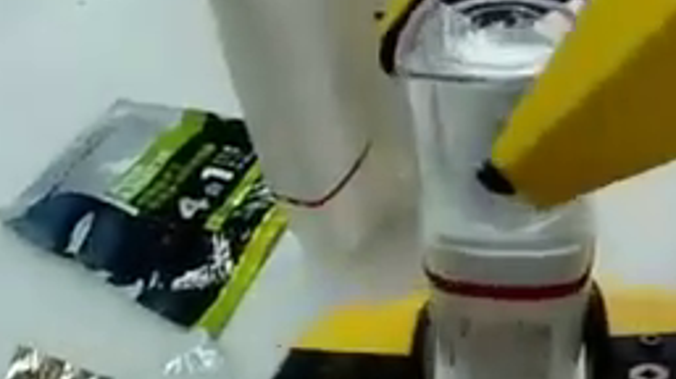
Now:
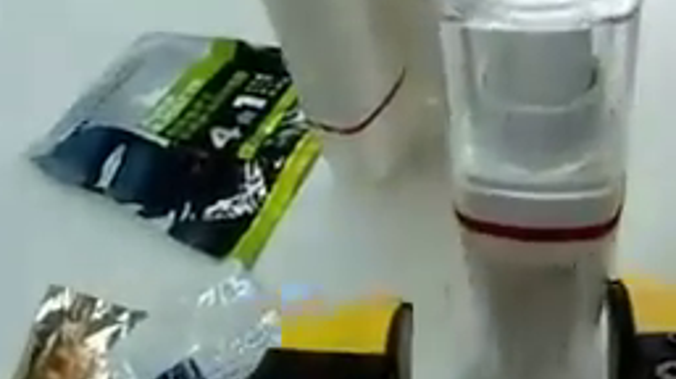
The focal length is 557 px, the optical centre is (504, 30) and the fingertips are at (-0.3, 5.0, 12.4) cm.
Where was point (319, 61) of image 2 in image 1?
[283, 129]
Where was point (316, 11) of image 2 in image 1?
[276, 82]
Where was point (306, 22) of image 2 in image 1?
[266, 92]
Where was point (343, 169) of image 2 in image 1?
[311, 241]
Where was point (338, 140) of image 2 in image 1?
[304, 213]
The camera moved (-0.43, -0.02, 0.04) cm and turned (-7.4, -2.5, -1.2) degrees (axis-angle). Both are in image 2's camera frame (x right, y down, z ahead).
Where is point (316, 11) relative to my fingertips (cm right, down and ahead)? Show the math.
Match in image 1: (276, 82)
Lens distortion: too large to triangulate
Depth ≈ 14.9 cm
Right of the camera ≈ -5.2 cm
Down from the camera ≈ -0.5 cm
Offset = (right, down, depth) − fingertips = (-5.2, -0.5, 14.9) − (-0.3, 5.0, 12.4) = (-4.9, -5.5, 2.5) cm
Between the fingers? no
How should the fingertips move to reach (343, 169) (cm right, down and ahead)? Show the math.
Match in image 1: (311, 241)
Lens distortion: too large to triangulate
Depth ≈ 19.0 cm
Right of the camera ≈ -5.8 cm
Down from the camera ≈ 5.0 cm
Offset = (right, down, depth) − fingertips = (-5.8, 5.0, 19.0) − (-0.3, 5.0, 12.4) = (-5.5, 0.0, 6.6) cm
Between the fingers? no
